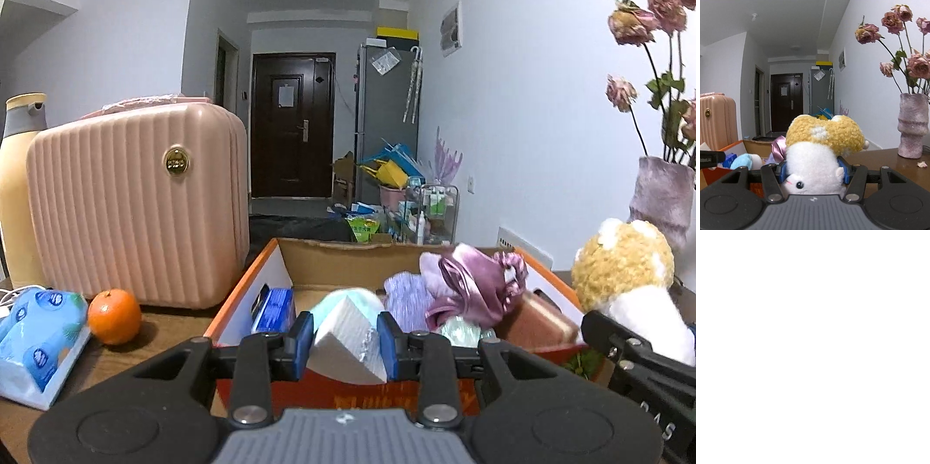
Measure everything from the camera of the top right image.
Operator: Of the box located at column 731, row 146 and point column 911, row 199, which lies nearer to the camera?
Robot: The closer one is point column 911, row 199.
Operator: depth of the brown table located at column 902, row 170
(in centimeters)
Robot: It's about 31.3 cm away.
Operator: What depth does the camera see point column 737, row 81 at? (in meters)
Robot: Roughly 2.364 m.
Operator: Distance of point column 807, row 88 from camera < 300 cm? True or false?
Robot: False
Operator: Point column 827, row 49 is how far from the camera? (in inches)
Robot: Estimated at 135.8 in.
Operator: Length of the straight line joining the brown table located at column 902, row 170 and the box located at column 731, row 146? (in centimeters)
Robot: Close to 54.4 cm.
